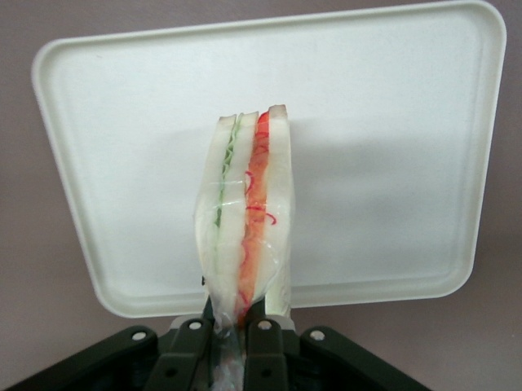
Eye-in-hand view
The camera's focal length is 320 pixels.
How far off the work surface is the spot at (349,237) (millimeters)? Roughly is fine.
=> roughly 0 millimetres
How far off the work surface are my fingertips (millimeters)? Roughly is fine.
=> roughly 146 millimetres
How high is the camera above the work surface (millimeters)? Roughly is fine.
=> roughly 284 millimetres
